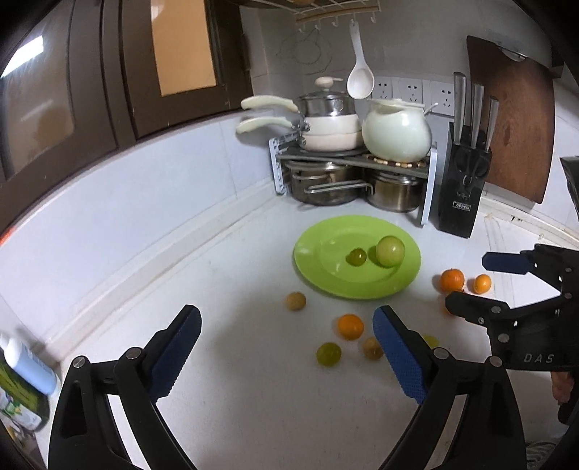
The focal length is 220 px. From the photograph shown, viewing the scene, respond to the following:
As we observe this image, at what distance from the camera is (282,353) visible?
25.6 centimetres

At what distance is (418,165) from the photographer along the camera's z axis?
380 mm

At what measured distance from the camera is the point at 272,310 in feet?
1.031

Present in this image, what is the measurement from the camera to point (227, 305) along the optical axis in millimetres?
330

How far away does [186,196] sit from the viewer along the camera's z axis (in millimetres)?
427

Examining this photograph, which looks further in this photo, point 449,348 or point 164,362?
point 449,348

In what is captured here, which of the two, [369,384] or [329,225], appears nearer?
[369,384]

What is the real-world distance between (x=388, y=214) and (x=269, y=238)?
0.934 ft

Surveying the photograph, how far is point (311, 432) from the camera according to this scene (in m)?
0.169

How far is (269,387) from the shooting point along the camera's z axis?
219 millimetres

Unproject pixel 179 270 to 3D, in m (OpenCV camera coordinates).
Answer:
(-0.219, 0.051, 0.414)

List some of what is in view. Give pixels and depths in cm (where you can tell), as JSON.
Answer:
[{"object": "white pot", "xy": [396, 132], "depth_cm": 34.3}, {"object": "pale green apple", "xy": [390, 250], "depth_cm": 32.1}, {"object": "bottle", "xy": [25, 365]}, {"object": "green plate", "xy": [403, 283], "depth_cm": 29.4}, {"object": "small dark green fruit", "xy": [356, 257], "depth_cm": 34.6}, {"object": "black knife block", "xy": [463, 195], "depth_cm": 34.1}]

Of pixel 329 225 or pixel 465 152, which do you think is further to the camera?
pixel 329 225

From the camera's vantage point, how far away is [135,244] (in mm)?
359

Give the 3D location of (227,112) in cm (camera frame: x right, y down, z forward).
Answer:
(-15.7, -35.3, 49.9)

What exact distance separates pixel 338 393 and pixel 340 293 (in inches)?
5.40

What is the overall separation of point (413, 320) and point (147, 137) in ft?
1.902

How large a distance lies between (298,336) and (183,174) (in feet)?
1.220
